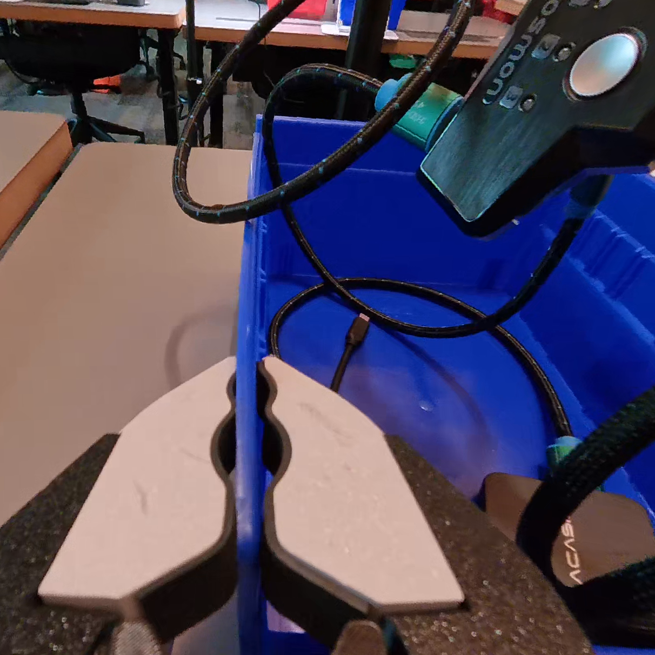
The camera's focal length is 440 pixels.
From the lens, the point at (83, 290) is about 29.0 cm away.
Ranking the blue bin at pixel (378, 241) and the dark flat adapter at pixel (574, 539) by depth, the farther comes out as the blue bin.
The dark flat adapter at pixel (574, 539) lies at a distance from the black switch at pixel (574, 67) of about 15.8 cm.
